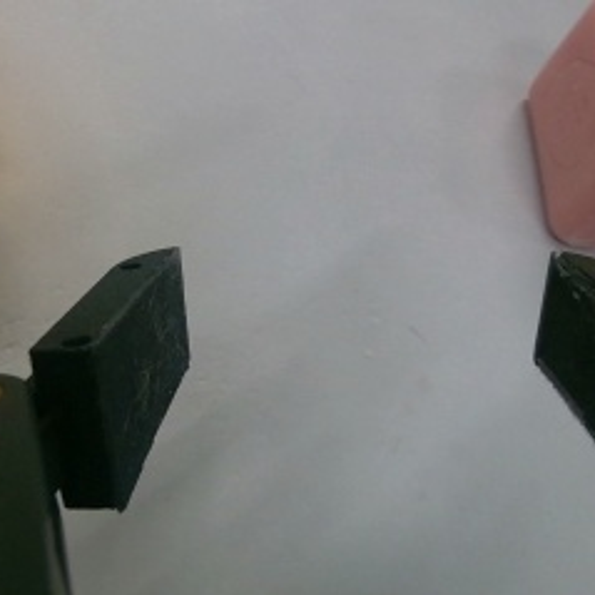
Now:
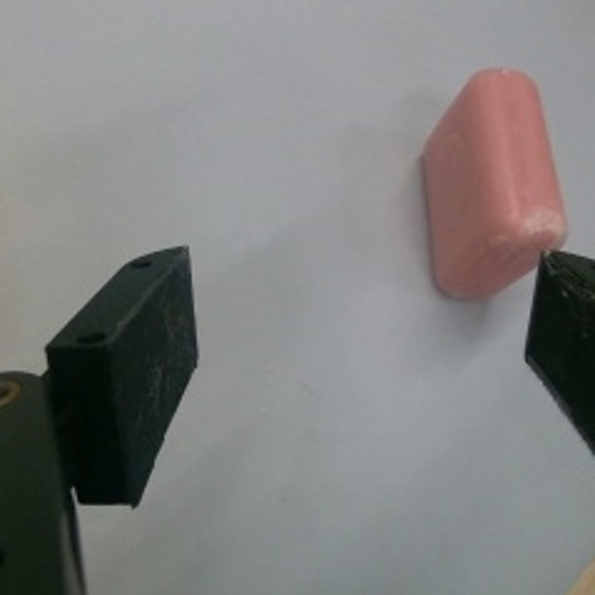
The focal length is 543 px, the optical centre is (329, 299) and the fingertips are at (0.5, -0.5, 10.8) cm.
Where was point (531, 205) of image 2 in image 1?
out of view
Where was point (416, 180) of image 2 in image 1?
[521, 124]
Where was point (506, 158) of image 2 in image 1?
out of view
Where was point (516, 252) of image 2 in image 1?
out of view
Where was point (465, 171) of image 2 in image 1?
[591, 96]
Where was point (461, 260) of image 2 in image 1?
[587, 194]
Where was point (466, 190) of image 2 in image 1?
[594, 116]
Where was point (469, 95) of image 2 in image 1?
[593, 18]
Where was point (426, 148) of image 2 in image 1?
[532, 90]
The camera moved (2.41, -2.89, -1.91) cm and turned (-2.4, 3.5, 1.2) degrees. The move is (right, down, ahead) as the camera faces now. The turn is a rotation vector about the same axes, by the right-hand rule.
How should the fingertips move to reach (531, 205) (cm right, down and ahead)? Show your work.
Same point in image 1: out of view, so can't triangulate
Depth ≈ 17.8 cm
Right of the camera = (x - centre x) × depth / focal length = (531 - 329) × 17.8 / 543 = 6.6 cm
Down from the camera = (y - centre y) × depth / focal length = (205 - 299) × 17.8 / 543 = -3.1 cm
Offset = (right, down, depth) - fingertips = (6.6, -3.1, 17.8) - (0.5, -0.5, 10.8) = (6.1, -2.6, 7.0) cm
Is that point where the fingertips would close? no
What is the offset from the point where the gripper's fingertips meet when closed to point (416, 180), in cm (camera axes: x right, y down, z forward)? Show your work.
Same point in image 1: (521, 124)
Lens distortion: small
With the camera's turn undone = (521, 124) rotated by (2.4, -3.5, -1.2) degrees = (483, 99)
Parallax in y = 99 - 180 = -81 px
Pixels from centre = 99 - 299 = -200 px
Depth = (focal length × move down - pixels from centre × move ahead) / parallax = (543 × (-2.89) - (-200) × (-1.91)) / (-81) = (-1569.27 - 382) / (-81) = -1951.27 / (-81) = 24.1 cm
Right of the camera = (x - centre x) × depth / focal length = (416 - 329) × 24.1 / 543 = 3.9 cm
Down from the camera = (y - centre y) × depth / focal length = (180 - 299) × 24.1 / 543 = -5.3 cm
Offset = (right, down, depth) - fingertips = (3.9, -5.3, 24.1) - (0.5, -0.5, 10.8) = (3.4, -4.8, 13.3) cm
Is that point where the fingertips would close? no
